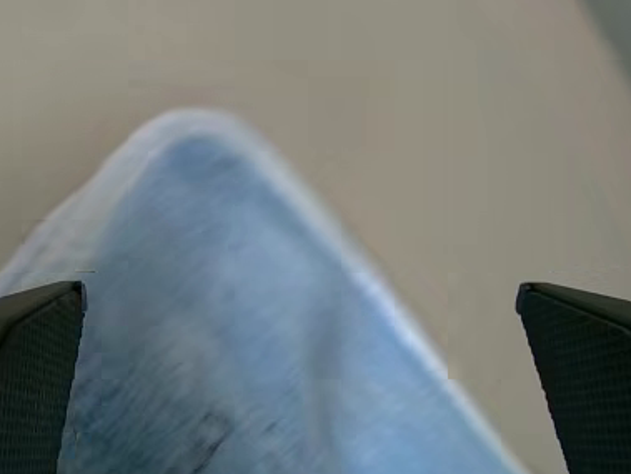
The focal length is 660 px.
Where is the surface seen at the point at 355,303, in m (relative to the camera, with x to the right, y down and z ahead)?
(0.012, 0.020, 0.200)

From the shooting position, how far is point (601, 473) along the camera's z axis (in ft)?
0.281

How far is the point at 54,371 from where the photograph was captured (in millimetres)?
87

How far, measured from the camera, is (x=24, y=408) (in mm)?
74

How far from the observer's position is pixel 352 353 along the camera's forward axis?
0.630 ft

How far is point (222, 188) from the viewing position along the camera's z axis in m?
0.166

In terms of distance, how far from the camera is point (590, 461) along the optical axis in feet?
0.291

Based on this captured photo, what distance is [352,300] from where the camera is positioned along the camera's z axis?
19.9cm

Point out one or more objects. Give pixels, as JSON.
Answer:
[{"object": "light-blue towel", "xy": [235, 378]}]

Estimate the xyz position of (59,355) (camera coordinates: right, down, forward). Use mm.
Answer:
(-36, 17, 89)

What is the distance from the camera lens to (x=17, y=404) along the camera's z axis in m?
0.072
